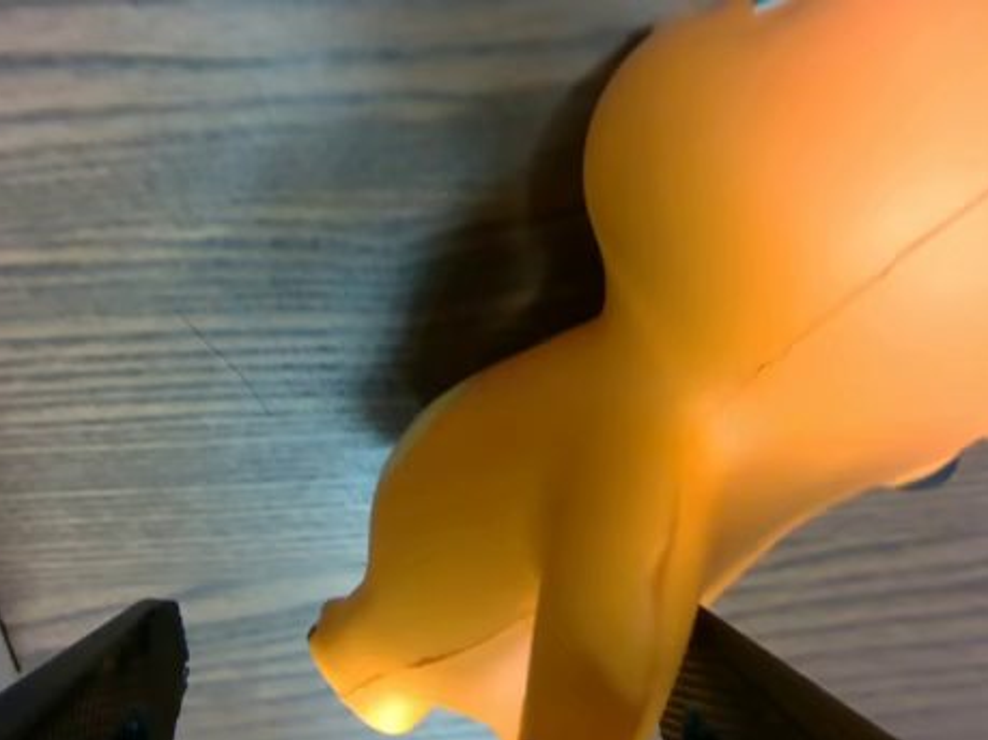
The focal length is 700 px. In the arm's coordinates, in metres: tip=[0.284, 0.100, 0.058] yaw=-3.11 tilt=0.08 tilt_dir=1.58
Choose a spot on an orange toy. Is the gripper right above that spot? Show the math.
Orange toy: pixel (847, 149)
Where the gripper would land: (406, 560)
Gap right in the image ≈ 0.046 m
Gap up in the image ≈ 0.063 m
Image right, in the arm's axes = (cos(yaw), sin(yaw)) = (cos(-3.11), sin(-3.11)) = (-1.000, -0.032)
Image up, in the arm's axes = (-sin(yaw), cos(yaw)) = (0.032, -1.000)
Move = gap right × image right + gap up × image up = 0.046 × (-1.000, -0.032) + 0.063 × (0.032, -1.000) = (-0.044, -0.064) m
Goal = tip + move = (0.284, 0.100) + (-0.044, -0.064) = (0.240, 0.036) m
Distance to move = √((-0.044)² + (-0.064)²) = 0.078 m
Lined up (within 0.02 m)? 0.078 ≥ 0.02, so no
